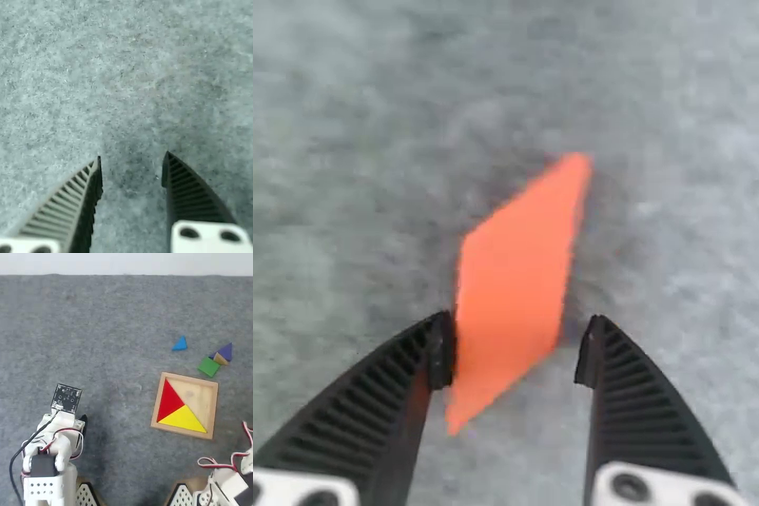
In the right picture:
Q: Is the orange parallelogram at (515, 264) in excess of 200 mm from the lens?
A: nope
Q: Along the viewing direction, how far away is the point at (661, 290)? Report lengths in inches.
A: 5.0 in
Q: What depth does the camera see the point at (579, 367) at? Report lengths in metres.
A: 0.115 m
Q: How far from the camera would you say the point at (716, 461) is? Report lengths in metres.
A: 0.080 m
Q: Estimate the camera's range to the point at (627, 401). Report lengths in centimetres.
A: 9.4 cm
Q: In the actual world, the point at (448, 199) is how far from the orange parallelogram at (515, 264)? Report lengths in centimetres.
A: 2.3 cm
